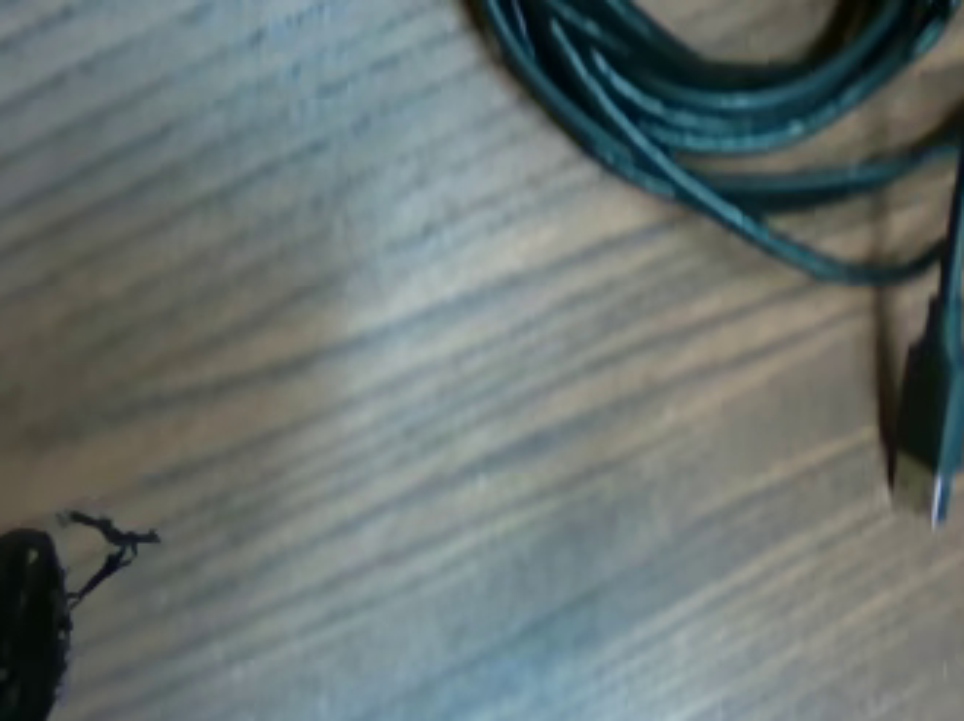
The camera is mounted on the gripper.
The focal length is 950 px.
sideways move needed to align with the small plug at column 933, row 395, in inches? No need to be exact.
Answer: Roughly 3in right for the small plug at column 933, row 395.
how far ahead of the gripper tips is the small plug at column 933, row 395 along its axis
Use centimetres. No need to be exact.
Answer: The small plug at column 933, row 395 is 9cm ahead.
